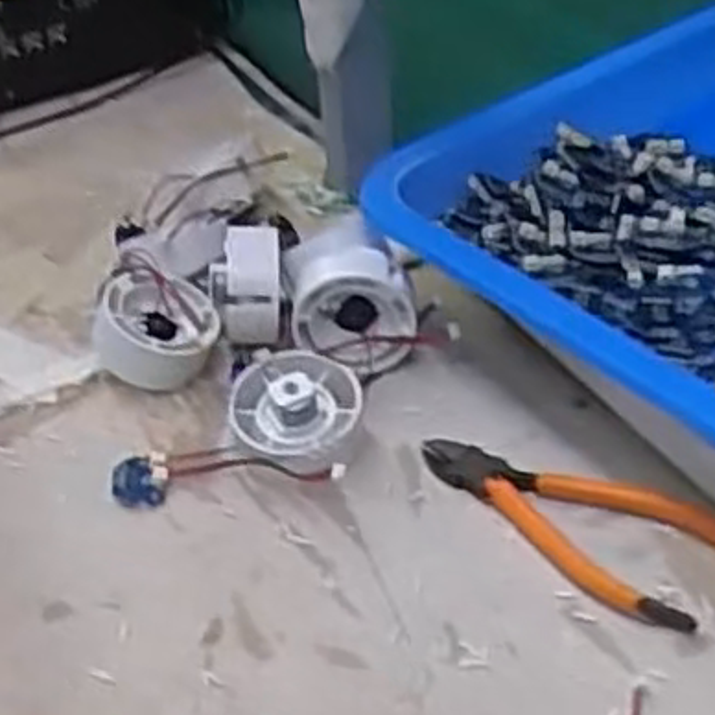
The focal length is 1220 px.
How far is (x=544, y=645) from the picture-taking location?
1.413 ft

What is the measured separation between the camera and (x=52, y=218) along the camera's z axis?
0.70 metres

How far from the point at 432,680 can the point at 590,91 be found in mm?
330

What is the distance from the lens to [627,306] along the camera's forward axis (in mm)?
507

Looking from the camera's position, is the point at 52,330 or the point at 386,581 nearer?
the point at 386,581

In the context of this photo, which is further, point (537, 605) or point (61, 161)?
point (61, 161)

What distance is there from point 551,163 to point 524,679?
0.876 feet

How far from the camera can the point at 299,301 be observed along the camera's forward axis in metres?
0.55

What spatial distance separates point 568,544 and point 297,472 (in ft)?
0.36

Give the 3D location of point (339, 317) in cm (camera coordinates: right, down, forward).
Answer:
(-0.8, -1.8, 55.5)

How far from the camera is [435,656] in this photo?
430mm

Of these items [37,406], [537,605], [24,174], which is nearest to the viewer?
[537,605]

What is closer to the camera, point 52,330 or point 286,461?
point 286,461

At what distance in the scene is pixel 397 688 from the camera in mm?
420

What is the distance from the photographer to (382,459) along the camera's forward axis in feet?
1.68

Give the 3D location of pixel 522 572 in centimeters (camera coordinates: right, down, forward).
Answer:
(6.1, 8.0, 45.7)

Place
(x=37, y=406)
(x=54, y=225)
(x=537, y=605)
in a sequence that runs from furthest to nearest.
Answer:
(x=54, y=225)
(x=37, y=406)
(x=537, y=605)

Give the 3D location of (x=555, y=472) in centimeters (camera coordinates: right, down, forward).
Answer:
(7.8, 4.5, 48.7)

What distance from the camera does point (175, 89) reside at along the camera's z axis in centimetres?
85.1

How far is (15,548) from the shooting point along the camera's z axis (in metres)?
0.48

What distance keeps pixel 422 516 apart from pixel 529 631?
0.233 ft

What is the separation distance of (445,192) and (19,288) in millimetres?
234

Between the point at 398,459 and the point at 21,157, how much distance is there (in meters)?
0.40
